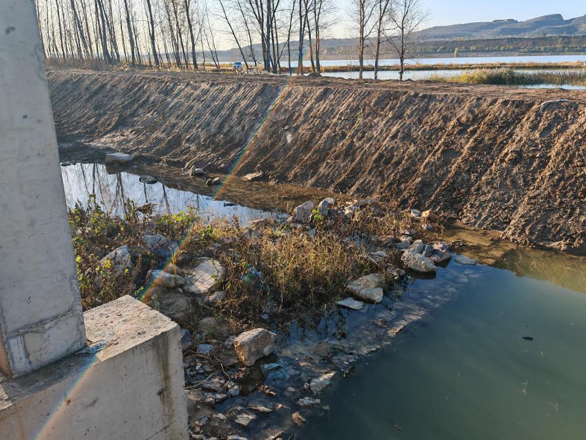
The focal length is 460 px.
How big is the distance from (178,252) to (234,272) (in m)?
0.99

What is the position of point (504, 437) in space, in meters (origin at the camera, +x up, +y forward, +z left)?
(-1.88, 4.03, -1.83)

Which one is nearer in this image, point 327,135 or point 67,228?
point 67,228

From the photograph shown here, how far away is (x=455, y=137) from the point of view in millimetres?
10612

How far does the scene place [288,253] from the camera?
21.0ft

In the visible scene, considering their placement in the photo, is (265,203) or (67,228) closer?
(67,228)

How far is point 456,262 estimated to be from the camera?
749 centimetres

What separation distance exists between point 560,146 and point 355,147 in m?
4.50

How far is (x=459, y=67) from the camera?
34.7m

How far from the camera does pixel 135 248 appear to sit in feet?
20.5

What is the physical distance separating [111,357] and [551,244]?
7.69m

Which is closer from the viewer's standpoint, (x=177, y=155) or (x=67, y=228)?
(x=67, y=228)

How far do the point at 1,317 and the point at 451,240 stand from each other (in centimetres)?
738

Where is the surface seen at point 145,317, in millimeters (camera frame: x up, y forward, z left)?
(-633, 2989, 959)

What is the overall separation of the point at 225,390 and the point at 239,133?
10727 mm

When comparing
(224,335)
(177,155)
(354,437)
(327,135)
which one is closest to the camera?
(354,437)

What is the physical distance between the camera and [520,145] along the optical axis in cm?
962

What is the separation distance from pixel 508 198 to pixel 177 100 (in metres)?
12.5

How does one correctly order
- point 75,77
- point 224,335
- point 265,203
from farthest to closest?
point 75,77 → point 265,203 → point 224,335

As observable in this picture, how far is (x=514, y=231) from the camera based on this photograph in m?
8.43

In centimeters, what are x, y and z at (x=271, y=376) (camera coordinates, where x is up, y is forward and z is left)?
(-157, 464, 22)

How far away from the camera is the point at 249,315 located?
5.48 m

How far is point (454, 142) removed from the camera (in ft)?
34.4
